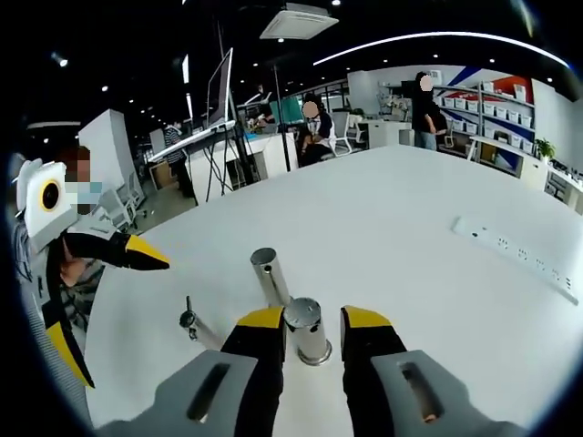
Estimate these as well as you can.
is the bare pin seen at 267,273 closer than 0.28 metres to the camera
Yes.
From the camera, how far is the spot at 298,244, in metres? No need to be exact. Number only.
0.25
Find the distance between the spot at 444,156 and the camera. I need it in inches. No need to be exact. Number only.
24
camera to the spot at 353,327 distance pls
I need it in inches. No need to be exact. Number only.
3
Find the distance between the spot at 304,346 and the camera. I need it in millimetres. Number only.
98
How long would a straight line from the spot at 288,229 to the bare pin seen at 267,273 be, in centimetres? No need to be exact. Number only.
15
